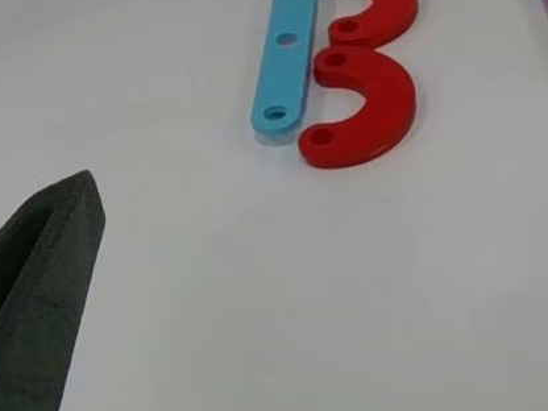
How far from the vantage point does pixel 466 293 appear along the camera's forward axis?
27.1 cm

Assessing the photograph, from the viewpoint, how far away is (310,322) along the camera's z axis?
0.276 metres

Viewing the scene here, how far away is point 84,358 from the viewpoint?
0.284m

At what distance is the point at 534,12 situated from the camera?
367 mm

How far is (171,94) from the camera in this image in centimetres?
37.5

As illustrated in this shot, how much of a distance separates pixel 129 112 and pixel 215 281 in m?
0.108

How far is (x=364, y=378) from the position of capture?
257 mm

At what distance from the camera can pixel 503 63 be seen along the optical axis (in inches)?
13.65

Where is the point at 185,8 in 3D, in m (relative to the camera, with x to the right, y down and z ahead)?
(-0.041, -0.095, 0.421)

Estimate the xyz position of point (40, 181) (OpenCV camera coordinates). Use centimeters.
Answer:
(-9.1, -0.9, 35.0)

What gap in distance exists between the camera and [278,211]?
12.36 inches

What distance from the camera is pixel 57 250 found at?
110 millimetres

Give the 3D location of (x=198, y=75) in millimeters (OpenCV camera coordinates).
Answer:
(-32, -57, 381)

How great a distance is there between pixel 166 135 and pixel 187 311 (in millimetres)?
95
